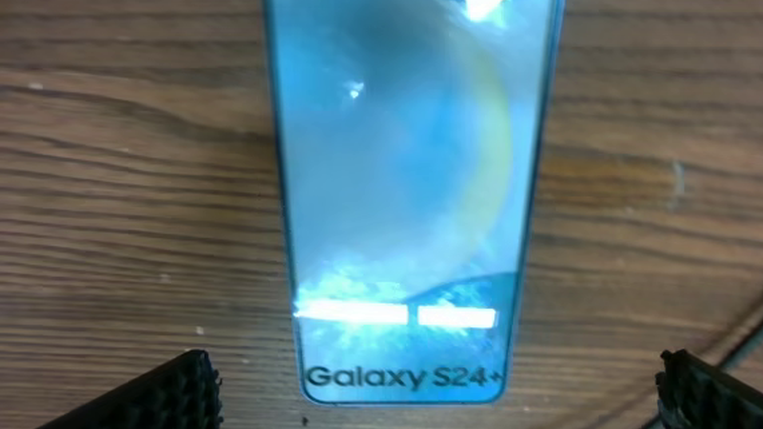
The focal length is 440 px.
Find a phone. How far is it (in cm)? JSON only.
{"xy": [410, 62], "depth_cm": 11.4}
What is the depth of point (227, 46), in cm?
11.9
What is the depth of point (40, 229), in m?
0.136
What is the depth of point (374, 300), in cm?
14.2
